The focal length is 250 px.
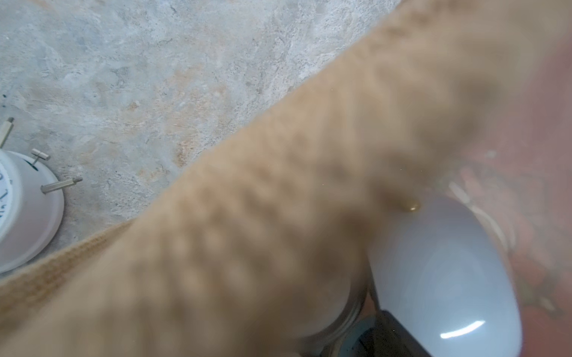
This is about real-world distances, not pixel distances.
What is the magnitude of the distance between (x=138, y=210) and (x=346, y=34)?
0.286 m

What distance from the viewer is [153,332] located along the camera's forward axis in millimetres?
88

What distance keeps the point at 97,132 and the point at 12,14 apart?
124mm

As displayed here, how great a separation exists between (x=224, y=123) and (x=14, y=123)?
0.555ft

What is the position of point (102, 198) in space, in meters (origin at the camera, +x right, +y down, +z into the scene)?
(-0.156, 0.016, 0.216)

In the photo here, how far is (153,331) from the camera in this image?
0.088m

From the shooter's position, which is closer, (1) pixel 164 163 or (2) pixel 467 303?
(2) pixel 467 303

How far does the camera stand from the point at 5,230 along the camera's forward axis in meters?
0.161

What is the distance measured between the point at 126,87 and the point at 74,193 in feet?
0.321

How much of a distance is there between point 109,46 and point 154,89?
0.183 feet

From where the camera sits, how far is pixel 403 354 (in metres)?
0.071

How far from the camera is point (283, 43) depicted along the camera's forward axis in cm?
27.9

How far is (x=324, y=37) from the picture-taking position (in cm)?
29.3

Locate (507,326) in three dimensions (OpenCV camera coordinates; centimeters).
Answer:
(9.8, 6.1, 11.1)

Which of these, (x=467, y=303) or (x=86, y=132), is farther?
(x=86, y=132)

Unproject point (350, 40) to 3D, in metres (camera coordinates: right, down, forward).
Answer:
(0.078, -0.155, 0.301)

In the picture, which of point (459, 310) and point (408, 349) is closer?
point (408, 349)

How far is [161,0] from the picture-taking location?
0.840ft

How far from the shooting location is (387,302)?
118 millimetres

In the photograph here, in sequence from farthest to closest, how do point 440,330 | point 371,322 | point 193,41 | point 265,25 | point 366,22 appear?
point 366,22 → point 265,25 → point 193,41 → point 371,322 → point 440,330

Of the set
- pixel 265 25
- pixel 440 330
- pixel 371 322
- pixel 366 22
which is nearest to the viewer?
pixel 440 330

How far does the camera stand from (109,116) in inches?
8.96

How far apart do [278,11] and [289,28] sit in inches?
0.87
